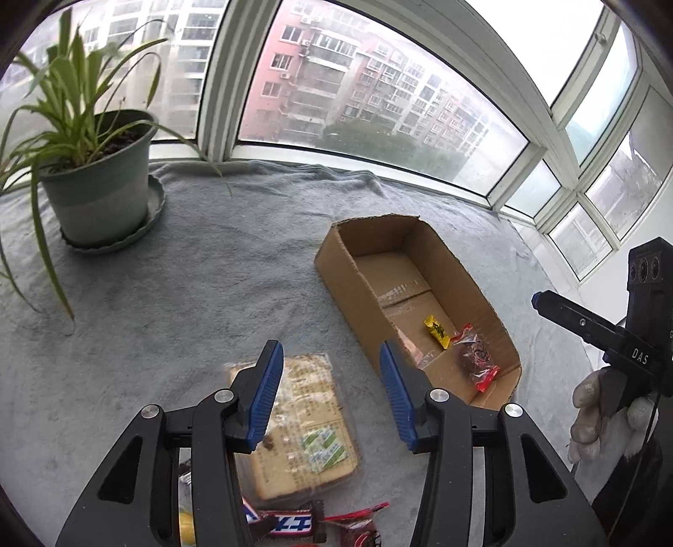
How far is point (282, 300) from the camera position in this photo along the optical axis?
25.9 cm

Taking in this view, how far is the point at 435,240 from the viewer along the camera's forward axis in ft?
1.123

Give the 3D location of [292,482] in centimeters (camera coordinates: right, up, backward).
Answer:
(-2.6, -13.7, -13.4)

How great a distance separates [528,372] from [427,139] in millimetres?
537

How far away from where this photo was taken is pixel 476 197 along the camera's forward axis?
0.743m

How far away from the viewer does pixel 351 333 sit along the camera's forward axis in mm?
267

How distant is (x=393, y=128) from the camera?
1.524 ft

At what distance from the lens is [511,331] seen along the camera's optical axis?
1.281ft

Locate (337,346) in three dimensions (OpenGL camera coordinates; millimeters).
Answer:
(6, -67, -251)

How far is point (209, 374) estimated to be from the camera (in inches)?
7.32

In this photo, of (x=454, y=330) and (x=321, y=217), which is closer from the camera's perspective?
(x=454, y=330)

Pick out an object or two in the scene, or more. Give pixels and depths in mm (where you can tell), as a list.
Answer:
- window [378, 105]
- red-and-clear packet [477, 358]
- potted plant [97, 185]
- red-wrapped snack [358, 530]
- grey cloth [210, 274]: 244 mm
- yellow candy [436, 330]: 297 mm

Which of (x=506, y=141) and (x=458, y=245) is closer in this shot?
(x=458, y=245)

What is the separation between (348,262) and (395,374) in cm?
15.9

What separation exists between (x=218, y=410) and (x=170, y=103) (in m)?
0.423

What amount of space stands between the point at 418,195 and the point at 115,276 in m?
0.594

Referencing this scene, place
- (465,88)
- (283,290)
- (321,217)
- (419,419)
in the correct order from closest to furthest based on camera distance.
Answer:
(419,419)
(283,290)
(321,217)
(465,88)

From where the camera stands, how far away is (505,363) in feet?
0.892
